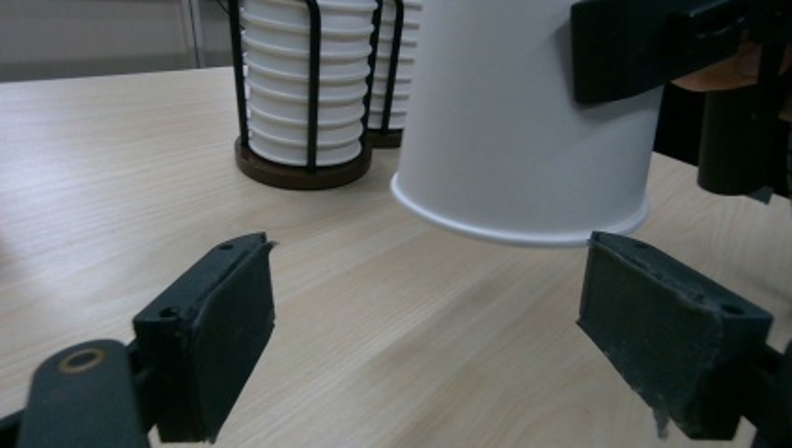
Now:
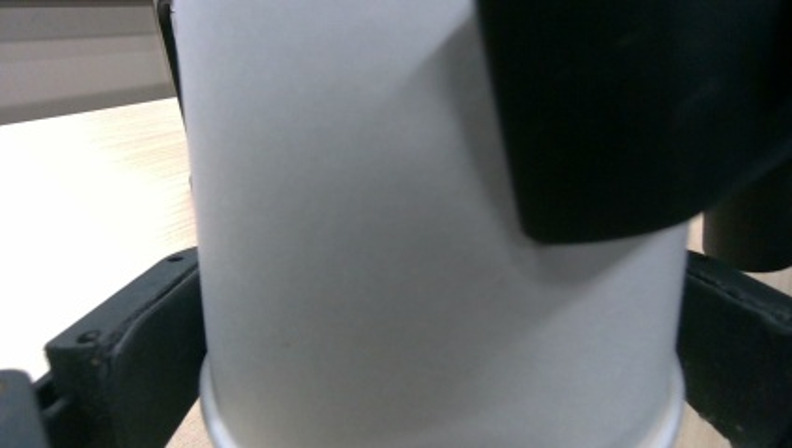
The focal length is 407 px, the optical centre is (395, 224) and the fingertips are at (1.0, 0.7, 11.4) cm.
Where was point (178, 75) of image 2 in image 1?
[240, 45]
